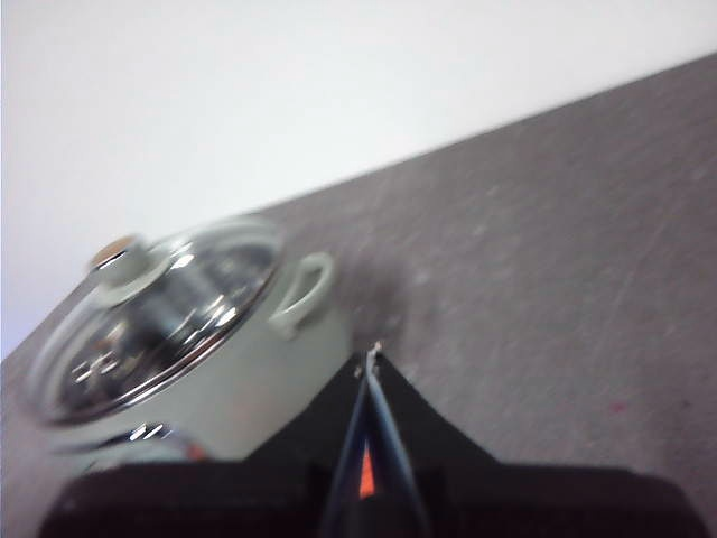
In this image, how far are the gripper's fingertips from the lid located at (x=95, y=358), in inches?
About 16.5 in.
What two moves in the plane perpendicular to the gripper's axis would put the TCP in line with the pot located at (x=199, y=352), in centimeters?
Left 10.7 cm; down 9.6 cm.
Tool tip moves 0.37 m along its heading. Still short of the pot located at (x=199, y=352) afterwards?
No.
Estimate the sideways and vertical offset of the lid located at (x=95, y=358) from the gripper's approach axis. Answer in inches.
Left 9.8 in; down 6.9 in.
